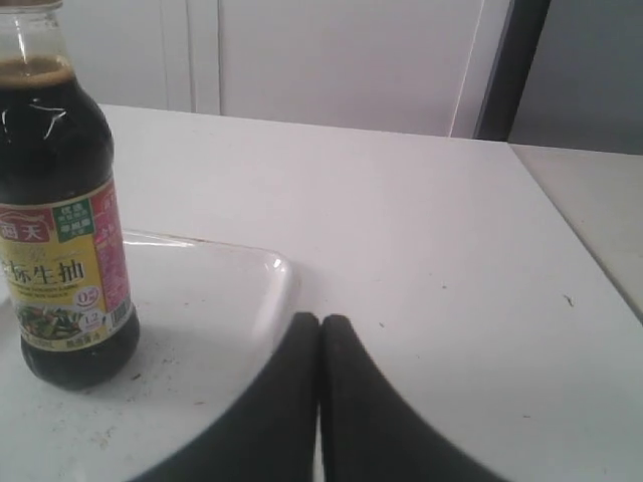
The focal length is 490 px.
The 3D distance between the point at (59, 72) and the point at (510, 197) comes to four hundred eighty-four millimetres.
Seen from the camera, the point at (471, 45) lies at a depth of nine hundred ninety-one millimetres.
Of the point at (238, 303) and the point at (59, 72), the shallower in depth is the point at (59, 72).
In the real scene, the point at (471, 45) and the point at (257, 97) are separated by four hundred sixty-one millimetres, point to point.
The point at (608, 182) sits six hundred thirty-one millimetres from the camera.
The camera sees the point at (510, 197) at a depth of five hundred seventy-three millimetres.
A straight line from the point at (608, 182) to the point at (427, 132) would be four hundred ninety-six millimetres long.
